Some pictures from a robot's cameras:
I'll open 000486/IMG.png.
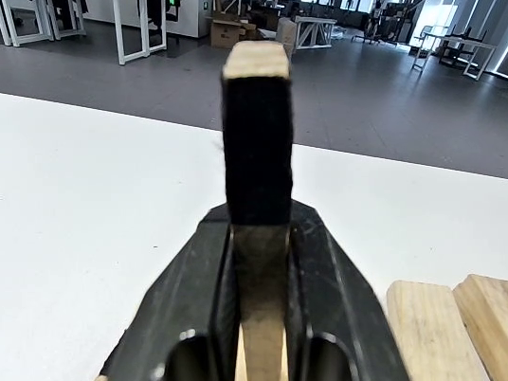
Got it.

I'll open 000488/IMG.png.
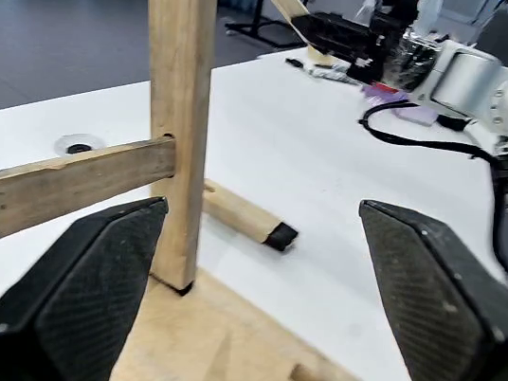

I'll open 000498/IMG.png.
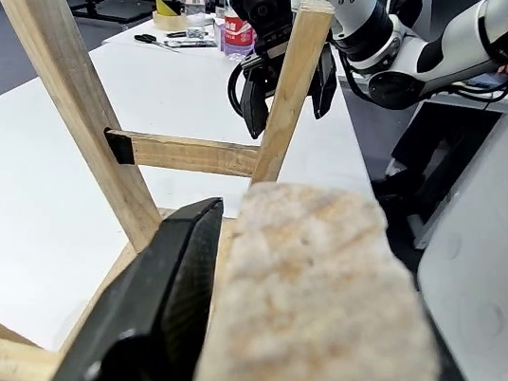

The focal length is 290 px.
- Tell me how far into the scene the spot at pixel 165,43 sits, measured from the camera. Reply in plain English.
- From the viewpoint of this photo, the spot at pixel 165,43 is 90.5 cm away.
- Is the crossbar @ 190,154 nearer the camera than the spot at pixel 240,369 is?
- Nope
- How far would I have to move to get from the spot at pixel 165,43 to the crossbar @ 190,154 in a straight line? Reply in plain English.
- The spot at pixel 165,43 and the crossbar @ 190,154 sit about 85.0 cm from each other.
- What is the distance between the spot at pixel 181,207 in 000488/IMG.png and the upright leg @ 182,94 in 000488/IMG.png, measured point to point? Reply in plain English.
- From the spot at pixel 181,207 in 000488/IMG.png to the upright leg @ 182,94 in 000488/IMG.png it is 7.9 cm.
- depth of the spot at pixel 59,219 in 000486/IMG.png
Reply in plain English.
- Along the camera's viewing axis, the spot at pixel 59,219 in 000486/IMG.png is 23.1 cm out.
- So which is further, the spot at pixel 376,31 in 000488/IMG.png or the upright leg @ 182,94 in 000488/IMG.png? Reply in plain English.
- From the camera's viewpoint, the farther of the spot at pixel 376,31 in 000488/IMG.png and the upright leg @ 182,94 in 000488/IMG.png is the spot at pixel 376,31 in 000488/IMG.png.
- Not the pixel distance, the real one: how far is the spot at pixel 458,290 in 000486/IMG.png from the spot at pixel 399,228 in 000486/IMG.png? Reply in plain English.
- The 3D distance between the spot at pixel 458,290 in 000486/IMG.png and the spot at pixel 399,228 in 000486/IMG.png comes to 8.1 cm.
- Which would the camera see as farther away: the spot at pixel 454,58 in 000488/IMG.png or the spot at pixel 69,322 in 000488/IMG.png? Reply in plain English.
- Between the spot at pixel 454,58 in 000488/IMG.png and the spot at pixel 69,322 in 000488/IMG.png, the greater distance from the camera belongs to the spot at pixel 454,58 in 000488/IMG.png.
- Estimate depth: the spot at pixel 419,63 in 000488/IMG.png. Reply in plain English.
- The spot at pixel 419,63 in 000488/IMG.png lies at roughly 25.8 cm from the camera.
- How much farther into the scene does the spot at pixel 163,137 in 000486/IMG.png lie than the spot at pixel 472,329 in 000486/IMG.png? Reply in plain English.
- The range offset of the spot at pixel 163,137 in 000486/IMG.png beyond the spot at pixel 472,329 in 000486/IMG.png is 18.9 cm.
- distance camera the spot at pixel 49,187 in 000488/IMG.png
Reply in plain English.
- Relative to the camera, the spot at pixel 49,187 in 000488/IMG.png sits at a depth of 14.3 cm.
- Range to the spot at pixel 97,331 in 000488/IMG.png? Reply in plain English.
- The distance between the camera and the spot at pixel 97,331 in 000488/IMG.png comes out to 6.4 cm.
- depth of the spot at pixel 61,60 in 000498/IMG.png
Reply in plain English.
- The camera sees the spot at pixel 61,60 in 000498/IMG.png at a depth of 16.0 cm.
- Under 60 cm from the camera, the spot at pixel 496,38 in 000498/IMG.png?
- Yep
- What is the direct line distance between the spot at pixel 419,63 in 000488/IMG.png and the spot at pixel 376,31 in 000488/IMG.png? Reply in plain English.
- The spot at pixel 376,31 in 000488/IMG.png lies at a distance from the spot at pixel 419,63 in 000488/IMG.png of about 4.9 cm.
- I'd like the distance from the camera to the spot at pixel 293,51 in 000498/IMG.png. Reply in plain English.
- The depth of the spot at pixel 293,51 in 000498/IMG.png is 15.7 cm.
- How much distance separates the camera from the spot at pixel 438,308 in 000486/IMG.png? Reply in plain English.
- The distance from the camera to the spot at pixel 438,308 in 000486/IMG.png is 16.2 cm.
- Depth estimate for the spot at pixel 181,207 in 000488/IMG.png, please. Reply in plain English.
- Looking through the camera, the spot at pixel 181,207 in 000488/IMG.png is about 21.4 cm away.
